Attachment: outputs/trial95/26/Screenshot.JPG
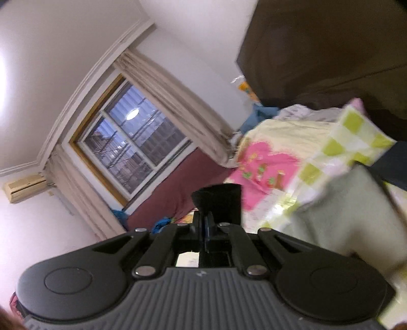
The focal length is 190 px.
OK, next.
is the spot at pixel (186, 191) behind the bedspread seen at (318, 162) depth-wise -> yes
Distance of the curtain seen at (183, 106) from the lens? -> 2.1 m
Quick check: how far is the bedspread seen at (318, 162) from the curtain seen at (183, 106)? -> 1.9 m
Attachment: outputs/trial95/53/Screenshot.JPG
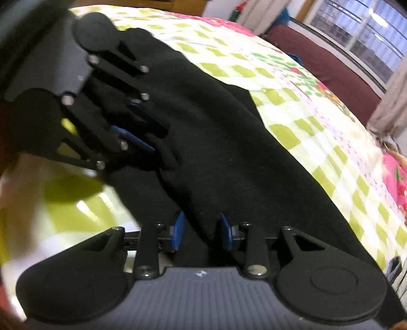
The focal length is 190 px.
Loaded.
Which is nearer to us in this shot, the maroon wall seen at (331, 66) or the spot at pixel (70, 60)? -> the spot at pixel (70, 60)
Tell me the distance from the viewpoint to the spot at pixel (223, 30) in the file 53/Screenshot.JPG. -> 0.7 m
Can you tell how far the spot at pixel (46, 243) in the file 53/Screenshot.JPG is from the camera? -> 0.1 m
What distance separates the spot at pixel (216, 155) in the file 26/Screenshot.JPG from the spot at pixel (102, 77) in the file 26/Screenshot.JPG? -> 1.9 m
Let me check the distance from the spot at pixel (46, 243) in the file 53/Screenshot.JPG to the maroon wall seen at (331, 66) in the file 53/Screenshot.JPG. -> 2.3 m
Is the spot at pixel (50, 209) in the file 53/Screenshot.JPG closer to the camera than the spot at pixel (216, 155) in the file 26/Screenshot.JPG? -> yes
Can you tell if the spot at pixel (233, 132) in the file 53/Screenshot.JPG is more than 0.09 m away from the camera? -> yes
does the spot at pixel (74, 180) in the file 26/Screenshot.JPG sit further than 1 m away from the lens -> yes
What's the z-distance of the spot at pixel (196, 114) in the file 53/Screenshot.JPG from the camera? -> 0.2 m
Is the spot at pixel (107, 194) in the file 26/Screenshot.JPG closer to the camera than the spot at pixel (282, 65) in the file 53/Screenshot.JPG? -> no
